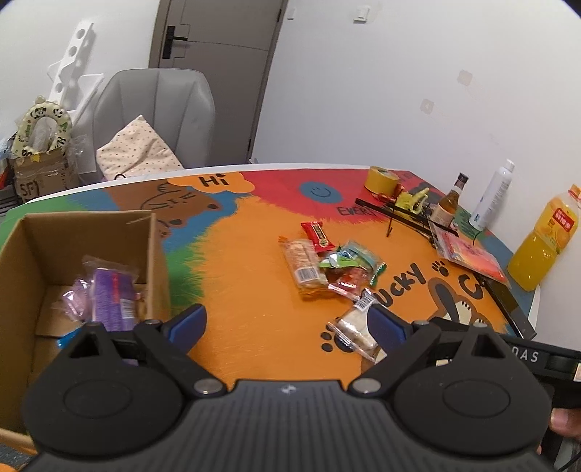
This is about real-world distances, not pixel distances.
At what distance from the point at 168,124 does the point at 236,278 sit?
2.726ft

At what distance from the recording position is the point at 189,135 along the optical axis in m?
0.891

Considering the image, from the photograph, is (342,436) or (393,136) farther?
(393,136)

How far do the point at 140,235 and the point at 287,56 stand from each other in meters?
1.761

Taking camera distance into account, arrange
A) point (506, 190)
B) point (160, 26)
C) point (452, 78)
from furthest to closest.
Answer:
point (160, 26) → point (452, 78) → point (506, 190)

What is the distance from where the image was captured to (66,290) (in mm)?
225

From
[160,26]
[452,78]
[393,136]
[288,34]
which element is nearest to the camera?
[452,78]

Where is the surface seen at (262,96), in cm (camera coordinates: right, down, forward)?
(-18.7, -109.4, 180.7)

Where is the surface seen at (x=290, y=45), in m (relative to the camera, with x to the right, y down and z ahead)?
(0.019, -1.296, 1.430)

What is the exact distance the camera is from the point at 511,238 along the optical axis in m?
0.640

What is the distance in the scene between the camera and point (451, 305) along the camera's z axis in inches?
14.62

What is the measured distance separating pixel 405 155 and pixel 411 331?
1.033 m

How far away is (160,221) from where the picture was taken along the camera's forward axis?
369 millimetres

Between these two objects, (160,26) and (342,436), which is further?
(160,26)

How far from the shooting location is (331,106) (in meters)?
1.257

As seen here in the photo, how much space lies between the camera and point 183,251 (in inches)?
13.18

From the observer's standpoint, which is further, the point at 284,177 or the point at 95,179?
the point at 95,179

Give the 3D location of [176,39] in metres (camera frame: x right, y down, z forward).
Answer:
(-0.699, -1.279, 1.239)

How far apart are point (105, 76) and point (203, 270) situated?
5.582 ft

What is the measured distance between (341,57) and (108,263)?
137.9 centimetres

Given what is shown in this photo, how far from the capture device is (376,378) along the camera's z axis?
0.206 ft

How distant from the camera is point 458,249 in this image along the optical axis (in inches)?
18.49

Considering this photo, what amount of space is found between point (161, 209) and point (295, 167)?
347 millimetres
